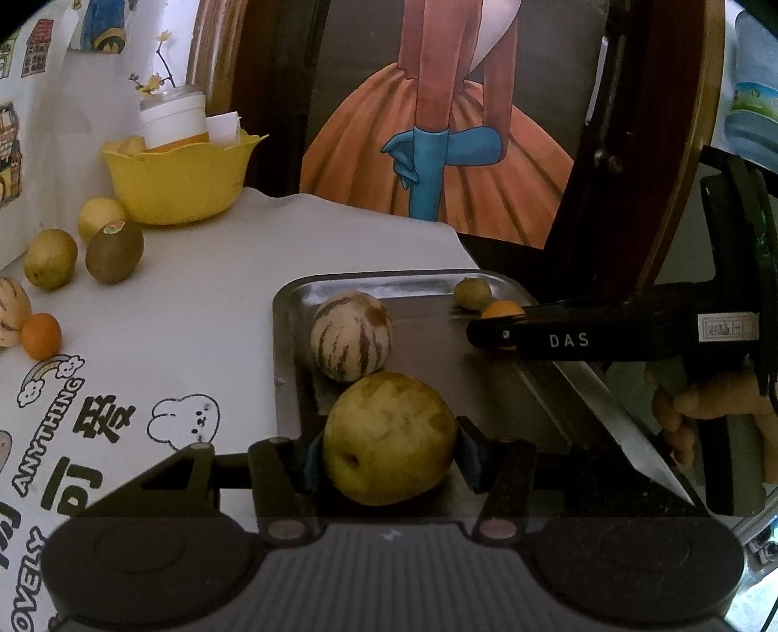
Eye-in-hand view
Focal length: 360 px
Does moving the yellow-green pear near column 389, row 440 to where the white-lidded jar near column 172, row 119 is mean moving it farther from the camera or closer to the camera?
[A] farther
[B] closer

A

Moving the lemon near column 99, row 216 toward the metal tray near column 291, row 311: is that a move to the left or to the right in this view?
[A] right
[B] left

A

Quick one: the yellow-green pear near column 389, row 440 wider than 2 cm?
[A] No
[B] Yes

B

If the yellow-green pear near column 389, row 440 were picked up and set down at the white-lidded jar near column 172, row 119, which way would it have moved across the image: left or right?
[A] right
[B] left

B

Considering only the image's vertical axis, to reach the white-lidded jar near column 172, row 119, which way does the lemon near column 99, row 216 need to move?
[A] up
[B] down

A

As seen in the frame, should the lemon near column 99, row 216 be carried up or down to reach the yellow-green pear near column 389, row 440?
[A] down
[B] up

A

quick depth q: does the yellow-green pear near column 389, row 440 need to go farther from the cam or closer to the cam to get to the metal tray near column 291, row 311?
[A] farther
[B] closer

A

